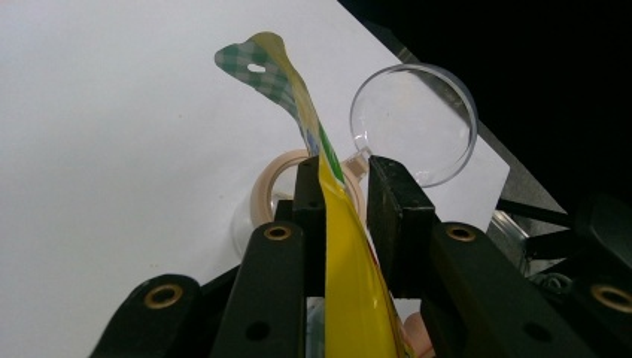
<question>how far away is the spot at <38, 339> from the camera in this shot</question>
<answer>~20.6 centimetres.</answer>
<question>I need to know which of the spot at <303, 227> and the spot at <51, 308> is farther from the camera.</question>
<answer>The spot at <51, 308>.</answer>
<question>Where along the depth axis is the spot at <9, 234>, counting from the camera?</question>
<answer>~21.9 centimetres.</answer>
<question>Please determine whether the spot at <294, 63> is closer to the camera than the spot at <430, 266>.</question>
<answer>Nope.</answer>
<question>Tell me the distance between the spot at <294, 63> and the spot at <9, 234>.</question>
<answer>~29.6 centimetres.</answer>
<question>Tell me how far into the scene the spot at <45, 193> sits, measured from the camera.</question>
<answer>~23.5 centimetres.</answer>
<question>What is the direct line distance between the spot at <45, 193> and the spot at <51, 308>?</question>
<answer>~8.2 centimetres.</answer>
